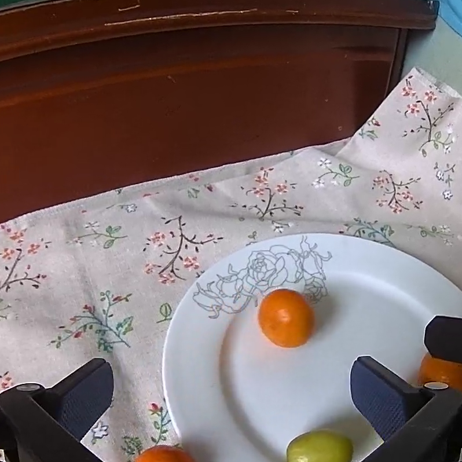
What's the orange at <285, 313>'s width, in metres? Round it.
0.03 metres.
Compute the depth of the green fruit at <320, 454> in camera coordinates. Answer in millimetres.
180 millimetres.
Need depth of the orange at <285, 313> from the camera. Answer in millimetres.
238 millimetres.
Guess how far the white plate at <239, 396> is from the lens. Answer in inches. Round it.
9 inches.
